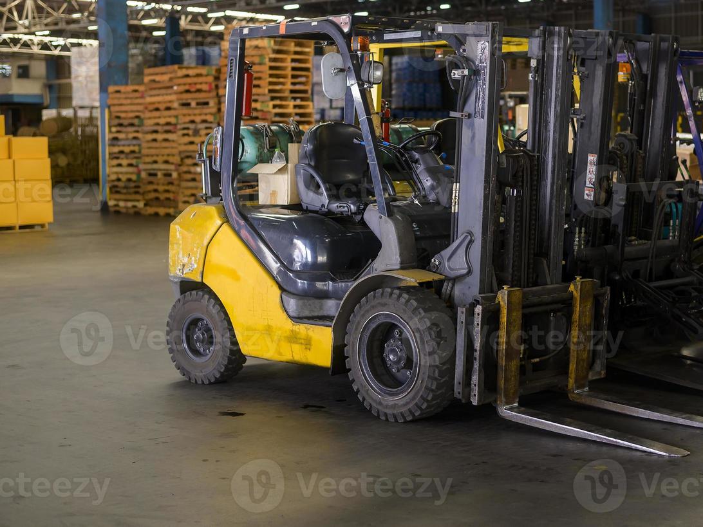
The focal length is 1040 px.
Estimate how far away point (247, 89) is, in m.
5.930
